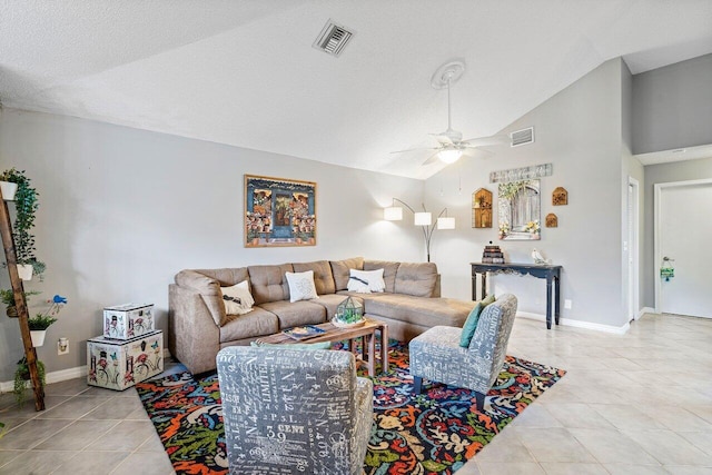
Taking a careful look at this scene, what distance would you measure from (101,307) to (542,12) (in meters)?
5.18

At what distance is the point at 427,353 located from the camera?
263 cm

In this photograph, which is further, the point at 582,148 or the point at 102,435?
the point at 582,148

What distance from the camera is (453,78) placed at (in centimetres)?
392

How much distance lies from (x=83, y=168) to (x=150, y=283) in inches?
49.1

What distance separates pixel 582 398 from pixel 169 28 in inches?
166

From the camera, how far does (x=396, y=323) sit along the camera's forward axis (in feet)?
13.2

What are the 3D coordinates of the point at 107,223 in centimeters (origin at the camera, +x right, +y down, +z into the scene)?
(-241, -14, 322)

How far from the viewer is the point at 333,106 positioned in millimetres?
3859

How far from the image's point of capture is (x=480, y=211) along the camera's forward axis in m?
5.66

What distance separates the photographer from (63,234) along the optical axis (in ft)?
9.84

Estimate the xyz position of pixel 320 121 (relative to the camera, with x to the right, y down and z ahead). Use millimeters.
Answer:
(-431, -1423, 4090)

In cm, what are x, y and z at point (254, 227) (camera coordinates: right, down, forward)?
(-132, -13, 430)

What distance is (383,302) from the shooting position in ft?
13.7

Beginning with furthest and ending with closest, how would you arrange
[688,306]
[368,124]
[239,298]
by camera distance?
[688,306] → [368,124] → [239,298]

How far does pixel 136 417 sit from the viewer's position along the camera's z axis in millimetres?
2371

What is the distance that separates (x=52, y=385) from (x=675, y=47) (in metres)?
7.63

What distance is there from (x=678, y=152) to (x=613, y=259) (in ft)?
5.98

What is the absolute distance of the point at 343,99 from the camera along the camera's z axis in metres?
3.78

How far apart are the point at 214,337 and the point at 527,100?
5.08m

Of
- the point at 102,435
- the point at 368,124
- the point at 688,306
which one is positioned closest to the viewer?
the point at 102,435

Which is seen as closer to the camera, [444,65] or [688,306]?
[444,65]

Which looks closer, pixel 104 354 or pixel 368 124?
pixel 104 354
